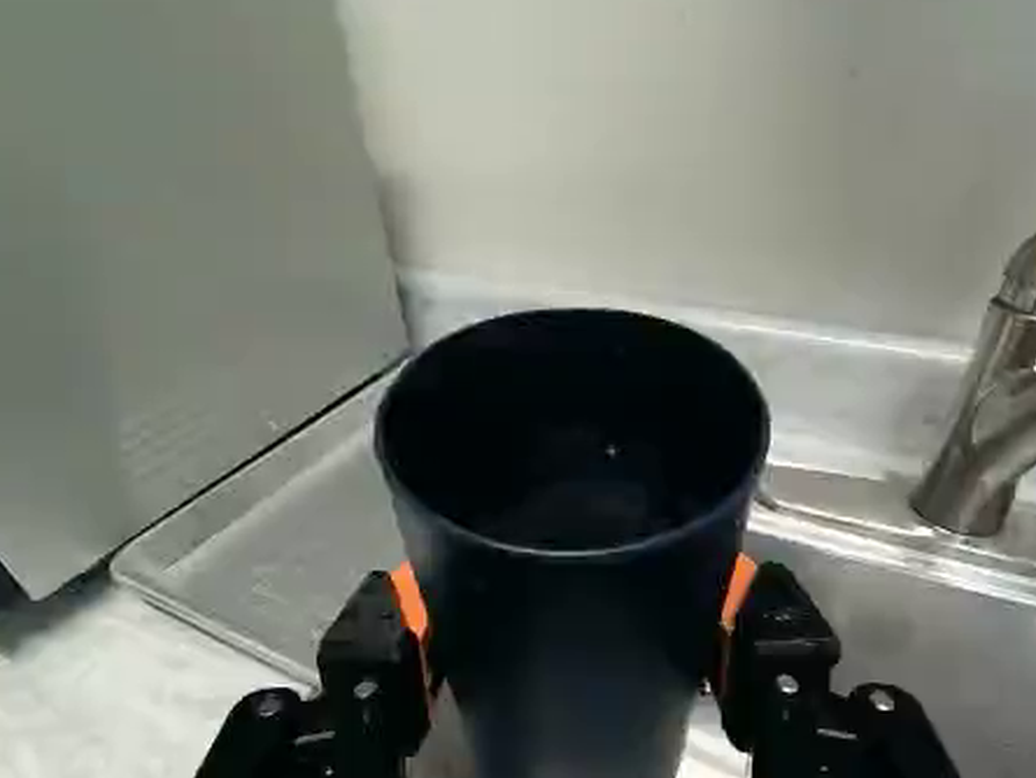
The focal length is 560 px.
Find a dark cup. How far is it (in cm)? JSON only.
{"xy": [573, 455], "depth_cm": 17.1}
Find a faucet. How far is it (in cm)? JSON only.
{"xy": [1032, 392], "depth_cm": 27.9}
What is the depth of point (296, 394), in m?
0.441
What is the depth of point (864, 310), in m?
0.431
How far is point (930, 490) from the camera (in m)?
0.364
